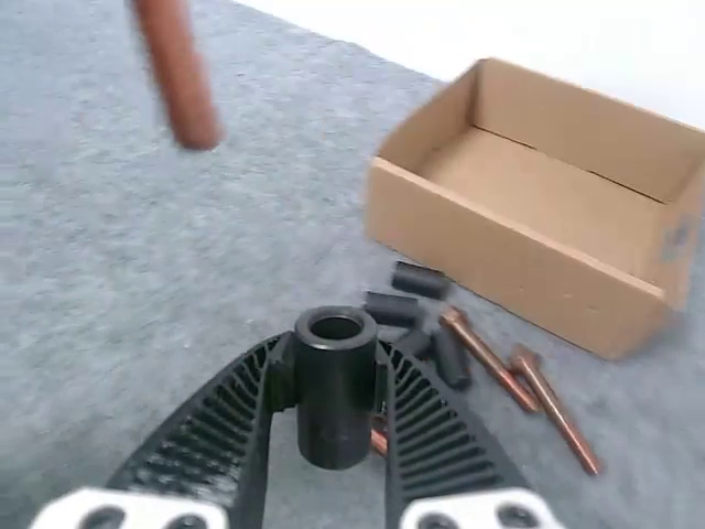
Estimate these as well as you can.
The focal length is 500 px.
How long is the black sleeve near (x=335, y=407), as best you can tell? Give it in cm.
4.4cm
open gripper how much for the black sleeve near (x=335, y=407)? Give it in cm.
2.0cm
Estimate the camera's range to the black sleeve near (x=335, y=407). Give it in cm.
12.3cm
